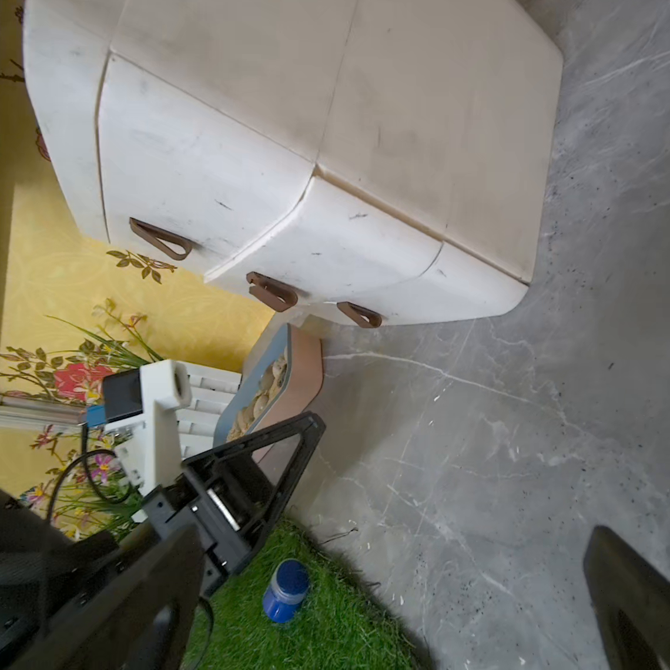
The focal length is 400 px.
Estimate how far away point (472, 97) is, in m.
0.235
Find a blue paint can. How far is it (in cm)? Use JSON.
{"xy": [289, 585], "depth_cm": 33.5}
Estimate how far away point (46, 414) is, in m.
0.743
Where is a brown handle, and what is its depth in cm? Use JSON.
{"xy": [270, 291], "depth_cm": 31.3}
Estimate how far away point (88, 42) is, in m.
0.136
